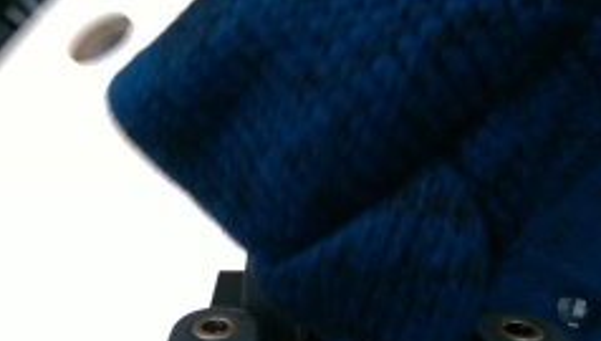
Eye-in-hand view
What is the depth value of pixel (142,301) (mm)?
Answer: 253 millimetres
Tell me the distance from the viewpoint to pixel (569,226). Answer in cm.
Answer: 20.4 centimetres
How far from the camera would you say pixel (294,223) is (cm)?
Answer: 7.1 centimetres
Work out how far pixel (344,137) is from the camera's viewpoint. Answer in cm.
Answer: 8.3 centimetres
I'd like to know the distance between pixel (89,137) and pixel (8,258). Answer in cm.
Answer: 8.6 centimetres
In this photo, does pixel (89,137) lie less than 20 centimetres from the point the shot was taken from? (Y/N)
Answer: N
